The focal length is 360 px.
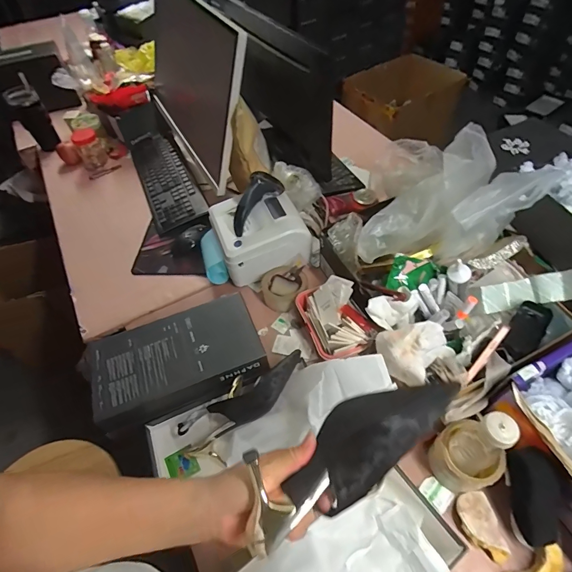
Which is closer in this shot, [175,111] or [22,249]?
[175,111]

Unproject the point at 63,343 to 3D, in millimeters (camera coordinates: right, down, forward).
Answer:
(-921, 237, 1498)

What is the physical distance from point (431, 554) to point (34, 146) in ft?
4.723

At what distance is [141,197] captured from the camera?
3.628 ft

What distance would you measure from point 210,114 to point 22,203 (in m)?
1.337

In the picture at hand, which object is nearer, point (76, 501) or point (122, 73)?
point (76, 501)

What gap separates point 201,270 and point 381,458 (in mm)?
643

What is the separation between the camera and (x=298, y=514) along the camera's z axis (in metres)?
0.307

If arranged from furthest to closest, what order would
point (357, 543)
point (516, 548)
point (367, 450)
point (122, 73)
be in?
point (122, 73) → point (516, 548) → point (357, 543) → point (367, 450)

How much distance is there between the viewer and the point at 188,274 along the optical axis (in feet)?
2.883

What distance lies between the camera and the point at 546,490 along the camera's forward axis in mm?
471

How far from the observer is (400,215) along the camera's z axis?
67.6 cm

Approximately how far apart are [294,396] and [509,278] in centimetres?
47.1

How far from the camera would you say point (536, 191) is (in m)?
0.606

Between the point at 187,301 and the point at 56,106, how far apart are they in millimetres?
950

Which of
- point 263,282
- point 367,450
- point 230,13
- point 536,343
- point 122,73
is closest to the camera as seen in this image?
point 367,450

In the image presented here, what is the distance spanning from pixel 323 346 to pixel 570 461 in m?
0.378

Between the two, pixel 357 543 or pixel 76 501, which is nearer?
pixel 76 501

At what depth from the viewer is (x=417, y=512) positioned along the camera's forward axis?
19.99 inches

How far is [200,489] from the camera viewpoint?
335 millimetres

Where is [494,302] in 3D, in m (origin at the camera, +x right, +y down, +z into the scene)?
(0.382, 0.030, 0.662)

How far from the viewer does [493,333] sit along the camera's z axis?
60.4 cm

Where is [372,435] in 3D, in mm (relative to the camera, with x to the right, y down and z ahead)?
(76, 132, 318)
